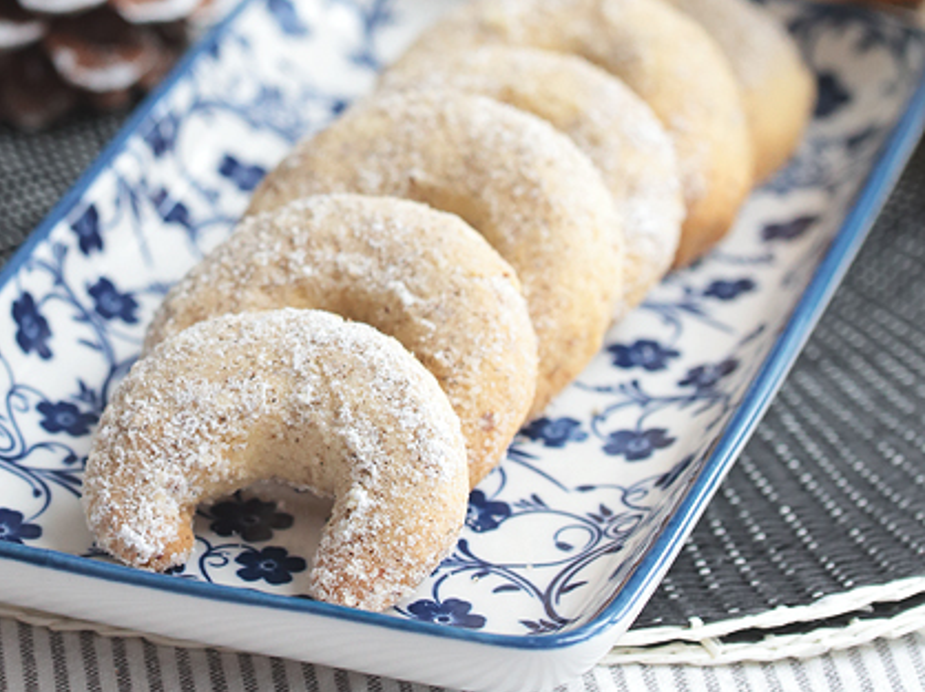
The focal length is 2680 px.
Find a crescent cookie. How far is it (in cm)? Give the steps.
Location: (383, 292)
Edges: (229, 239), (534, 354)
Span in pixels = √((534 - 229)² + (354 - 239)²) = 326 px
True span ≈ 4.1 cm
Depth = focal length × true span / span in pixels = 2680 × 4.1 / 326 = 33.7 cm
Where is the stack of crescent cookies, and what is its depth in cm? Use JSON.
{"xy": [443, 264], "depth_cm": 33.7}
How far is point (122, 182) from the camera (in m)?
0.381
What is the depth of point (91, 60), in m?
0.422
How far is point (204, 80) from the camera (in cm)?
40.6
